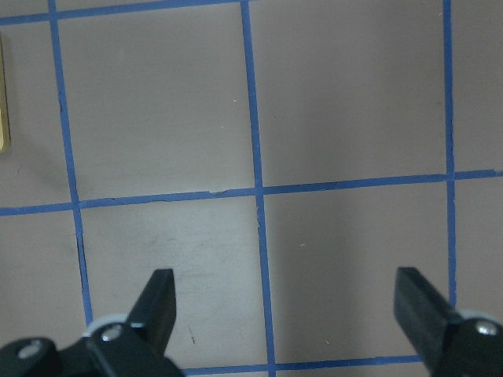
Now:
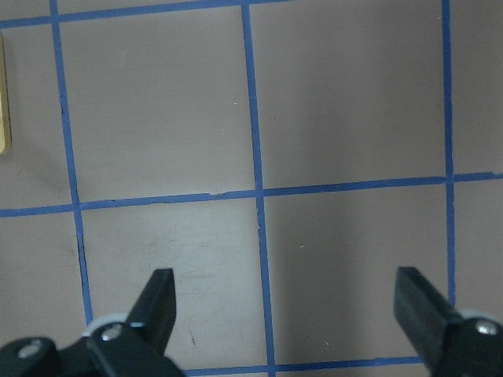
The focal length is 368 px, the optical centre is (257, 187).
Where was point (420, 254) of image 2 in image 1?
[421, 252]
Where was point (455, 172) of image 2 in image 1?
[456, 170]
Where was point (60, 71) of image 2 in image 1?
[59, 68]
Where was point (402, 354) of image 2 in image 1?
[403, 353]
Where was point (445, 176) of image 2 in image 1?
[445, 174]
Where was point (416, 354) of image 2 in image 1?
[416, 354]
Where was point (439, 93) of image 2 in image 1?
[440, 90]
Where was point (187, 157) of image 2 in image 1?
[186, 155]
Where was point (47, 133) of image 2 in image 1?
[46, 132]
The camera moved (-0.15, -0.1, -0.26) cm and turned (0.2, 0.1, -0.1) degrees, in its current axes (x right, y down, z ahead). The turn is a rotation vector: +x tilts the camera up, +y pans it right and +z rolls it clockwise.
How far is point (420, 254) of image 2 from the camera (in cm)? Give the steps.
Match in image 1: (421, 252)
Lens distortion: small
Without the rotation = (421, 252) rotated by (-0.2, -0.1, 0.1) degrees = (420, 254)
Parallax in x = 420 - 420 = 0 px, too small to triangulate
Estimated depth: about 47.2 cm
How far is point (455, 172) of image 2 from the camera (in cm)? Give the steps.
Match in image 1: (456, 170)
Lens distortion: small
Without the rotation = (456, 170) rotated by (-0.2, -0.1, 0.1) degrees = (455, 172)
Parallax in x = 455 - 455 = 0 px, too small to triangulate
Estimated depth: about 46.0 cm
